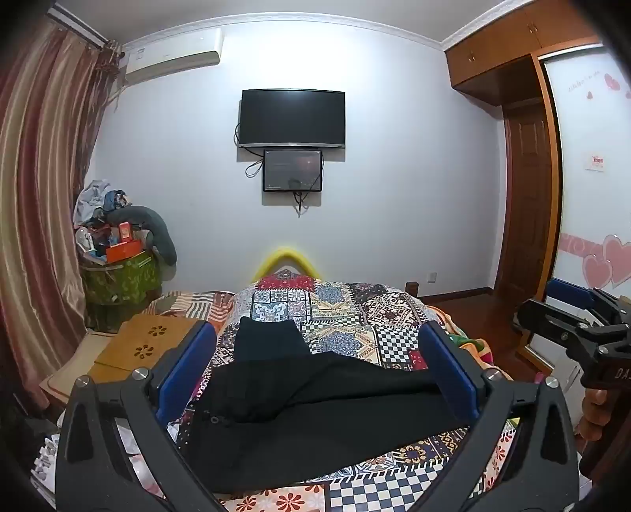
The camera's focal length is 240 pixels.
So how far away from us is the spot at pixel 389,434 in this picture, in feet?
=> 1.0 feet
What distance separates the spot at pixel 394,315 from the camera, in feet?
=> 2.6 feet
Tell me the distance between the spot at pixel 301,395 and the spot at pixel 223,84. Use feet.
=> 6.3 feet
